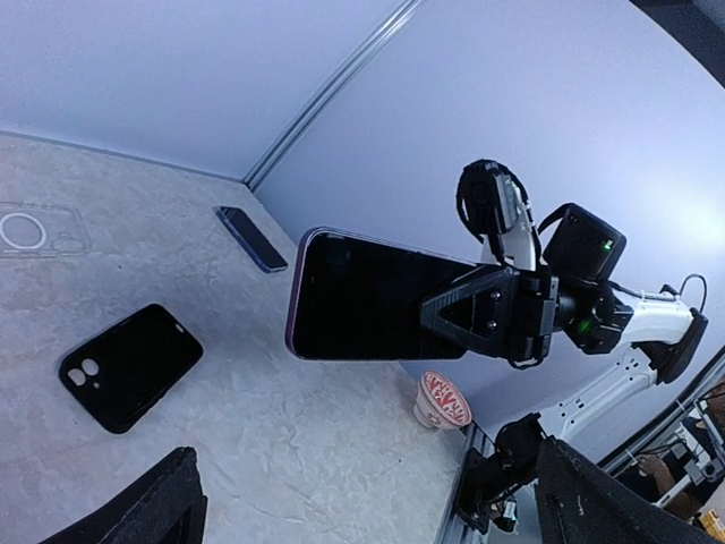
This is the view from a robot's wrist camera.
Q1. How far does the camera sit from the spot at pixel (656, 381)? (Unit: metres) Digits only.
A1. 0.469

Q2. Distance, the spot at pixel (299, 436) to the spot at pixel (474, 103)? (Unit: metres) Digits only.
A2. 0.694

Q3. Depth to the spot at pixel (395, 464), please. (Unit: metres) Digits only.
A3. 0.486

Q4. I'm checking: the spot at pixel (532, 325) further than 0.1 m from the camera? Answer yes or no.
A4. Yes.

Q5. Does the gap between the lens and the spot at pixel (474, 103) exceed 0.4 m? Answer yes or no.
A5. Yes.

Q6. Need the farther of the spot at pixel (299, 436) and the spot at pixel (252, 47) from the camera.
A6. spot at pixel (252, 47)

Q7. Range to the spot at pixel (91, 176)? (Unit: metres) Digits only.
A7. 0.444

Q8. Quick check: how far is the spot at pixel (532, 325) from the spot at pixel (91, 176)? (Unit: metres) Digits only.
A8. 0.547

